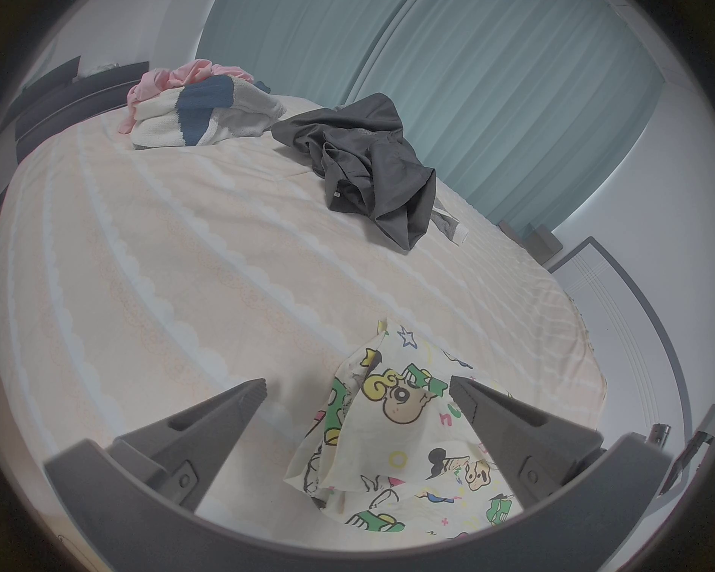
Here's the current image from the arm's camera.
At what distance from the camera does the spot at column 430, row 120 appear? Round it. Tell me briefly.
Depth: 95 cm.
At what distance from the camera does the spot at column 400, row 339 appear? Round it. Tell me briefly.
Depth: 17 cm.
At what distance from the camera does the spot at column 513, row 335 appear? Round it. Tell me briefly.
Depth: 33 cm.
